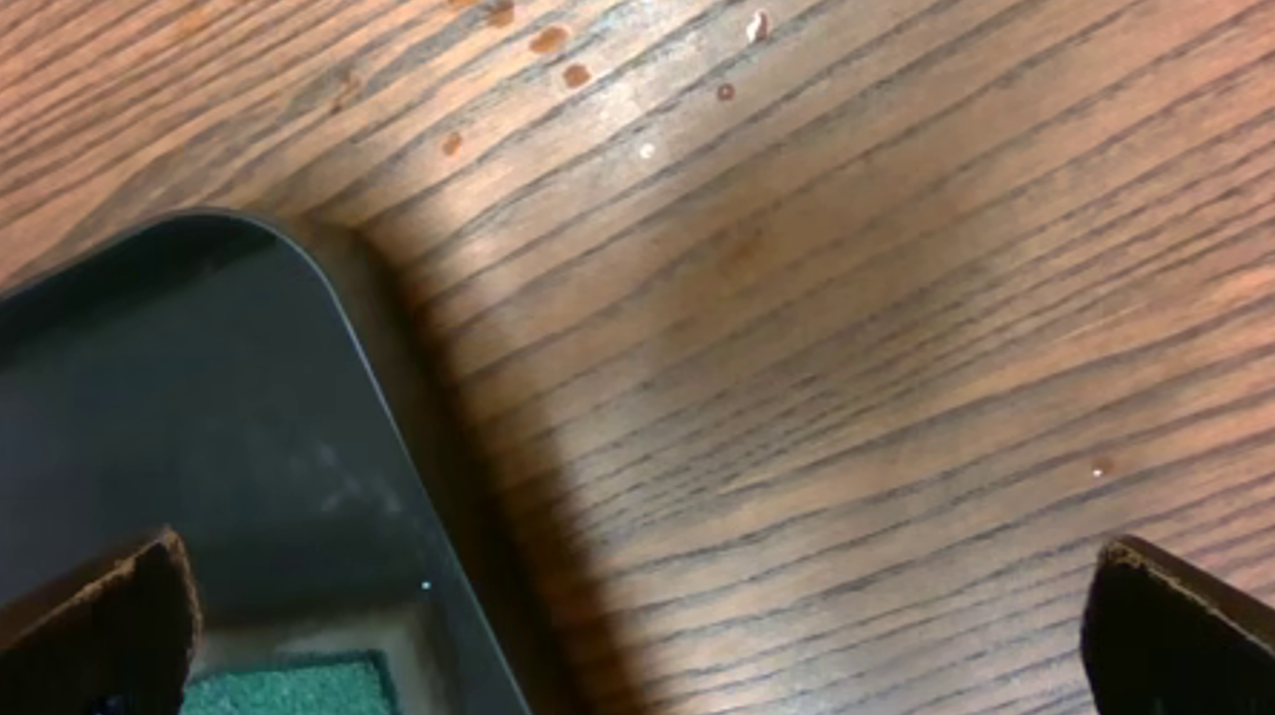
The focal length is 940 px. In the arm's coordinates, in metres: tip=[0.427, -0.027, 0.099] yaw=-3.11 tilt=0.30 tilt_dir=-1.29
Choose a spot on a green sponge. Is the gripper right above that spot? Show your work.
Green sponge: pixel (308, 710)
Spot straight below the gripper: (675, 341)
Gap right in the image ≈ -0.071 m
Gap up in the image ≈ -0.070 m
Image right, in the arm's axes = (cos(yaw), sin(yaw)) = (cos(-3.11), sin(-3.11)) = (-1.000, -0.032)
Image up, in the arm's axes = (-sin(yaw), cos(yaw)) = (0.032, -1.000)
Move = gap right · image right + gap up · image up = -0.071 · (-1.000, -0.032) + (-0.070) · (0.032, -1.000) = (0.069, 0.072) m
Goal = tip + move = (0.427, -0.027) + (0.069, 0.072) = (0.496, 0.045) m
Distance to move = √(0.069² + 0.072²) = 0.100 m
Lined up (within 0.02 m)? 0.100 ≥ 0.02, so no
